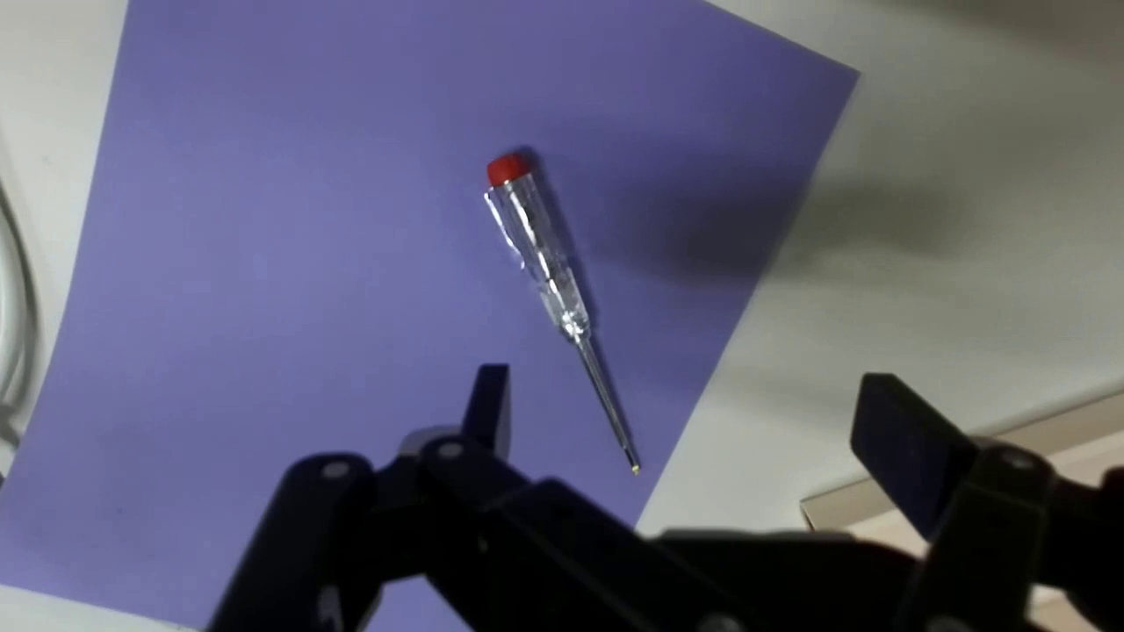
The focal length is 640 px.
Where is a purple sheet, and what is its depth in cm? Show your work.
Location: (302, 292)
Edge pixels: (85, 221), (703, 385)
Apparent size = sqrt((703 - 85)^2 + (385 - 221)^2) = 639 px
Physical size: about 25.8 cm
Depth = focal length * physical size / apparent size = 640 * 25.8 / 639 = 25.8 cm
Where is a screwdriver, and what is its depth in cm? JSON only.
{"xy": [516, 204], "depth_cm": 24.0}
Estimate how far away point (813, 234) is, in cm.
25.1
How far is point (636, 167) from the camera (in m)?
0.246
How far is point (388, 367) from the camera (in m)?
0.272
